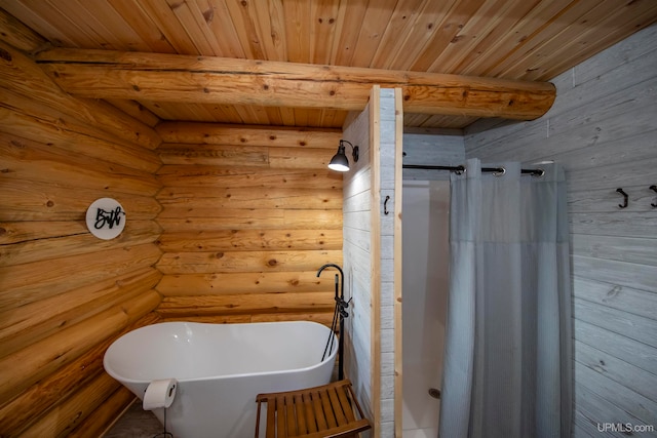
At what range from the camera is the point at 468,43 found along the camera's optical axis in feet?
3.56

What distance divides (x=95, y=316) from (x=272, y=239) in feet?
4.38

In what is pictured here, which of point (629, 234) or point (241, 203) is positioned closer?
point (629, 234)

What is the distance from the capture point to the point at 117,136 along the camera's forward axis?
1.63m

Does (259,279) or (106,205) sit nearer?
(106,205)

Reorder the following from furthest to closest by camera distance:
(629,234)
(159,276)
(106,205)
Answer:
(159,276) > (106,205) > (629,234)

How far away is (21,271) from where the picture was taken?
1.07 meters

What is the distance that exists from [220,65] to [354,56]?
2.47 ft

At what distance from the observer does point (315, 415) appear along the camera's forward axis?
1180mm

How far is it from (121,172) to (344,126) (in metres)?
1.87

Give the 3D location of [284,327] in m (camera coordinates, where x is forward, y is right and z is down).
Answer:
(1.95, -0.40, 1.01)

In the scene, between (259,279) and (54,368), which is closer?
(54,368)

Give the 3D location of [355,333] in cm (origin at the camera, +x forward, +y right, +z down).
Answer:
(150, 19, 82)

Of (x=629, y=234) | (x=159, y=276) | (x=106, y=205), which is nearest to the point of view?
(x=629, y=234)

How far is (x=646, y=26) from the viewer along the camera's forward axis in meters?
0.98

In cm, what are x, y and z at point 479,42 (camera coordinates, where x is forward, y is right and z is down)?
(108, 77, -90)

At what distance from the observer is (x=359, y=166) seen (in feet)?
4.66

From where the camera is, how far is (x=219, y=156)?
6.70ft

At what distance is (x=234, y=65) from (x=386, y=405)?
204cm

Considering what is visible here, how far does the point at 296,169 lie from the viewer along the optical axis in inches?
85.2

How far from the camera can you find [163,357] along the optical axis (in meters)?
1.73

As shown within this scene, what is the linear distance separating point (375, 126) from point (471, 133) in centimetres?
139

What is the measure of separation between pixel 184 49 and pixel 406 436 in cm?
289
